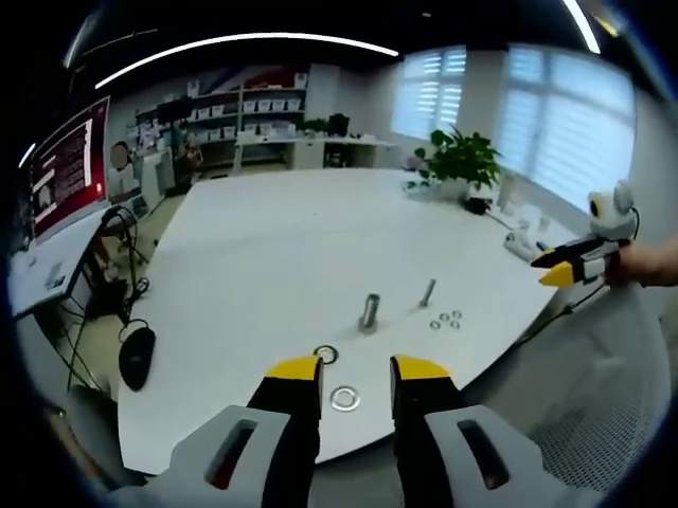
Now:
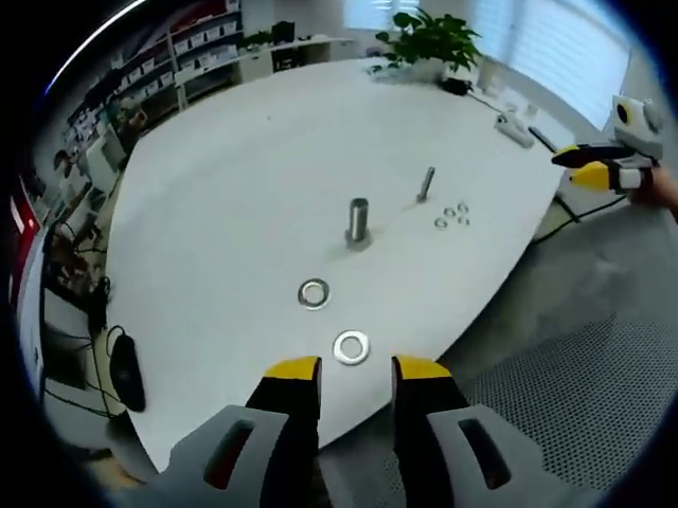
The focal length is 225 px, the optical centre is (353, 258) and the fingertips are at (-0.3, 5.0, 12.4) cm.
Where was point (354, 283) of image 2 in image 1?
[359, 356]
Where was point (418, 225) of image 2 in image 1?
[417, 325]
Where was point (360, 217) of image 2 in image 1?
[372, 308]
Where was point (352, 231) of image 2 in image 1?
[364, 318]
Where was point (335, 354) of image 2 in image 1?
[332, 400]
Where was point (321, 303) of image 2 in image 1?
[330, 363]
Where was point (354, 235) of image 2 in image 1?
[365, 321]
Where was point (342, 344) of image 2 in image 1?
[339, 395]
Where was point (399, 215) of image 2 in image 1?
[403, 314]
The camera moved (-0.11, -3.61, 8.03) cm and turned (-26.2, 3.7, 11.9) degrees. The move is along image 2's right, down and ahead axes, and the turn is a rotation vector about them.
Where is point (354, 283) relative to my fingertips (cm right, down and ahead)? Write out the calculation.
In image 1: (359, 356)
Lens distortion: too large to triangulate
Depth by eye ~ 24.9 cm
Right of the camera = (x - centre x) * depth / focal length = (354 - 353) * 24.9 / 225 = 0.1 cm
Down from the camera = (y - centre y) * depth / focal length = (283 - 258) * 24.9 / 225 = 2.8 cm
Offset = (right, down, depth) - fingertips = (0.1, 2.8, 24.9) - (-0.3, 5.0, 12.4) = (0.4, -2.2, 12.5) cm
Between the fingers? no
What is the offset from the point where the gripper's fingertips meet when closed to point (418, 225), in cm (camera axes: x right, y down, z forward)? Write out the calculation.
In image 1: (417, 325)
Lens distortion: too large to triangulate
Depth by eye ~ 29.1 cm
Right of the camera ~ 8.8 cm
Down from the camera ~ -4.3 cm
Offset = (right, down, depth) - fingertips = (8.8, -4.3, 29.1) - (-0.3, 5.0, 12.4) = (9.1, -9.3, 16.7) cm
Between the fingers? no
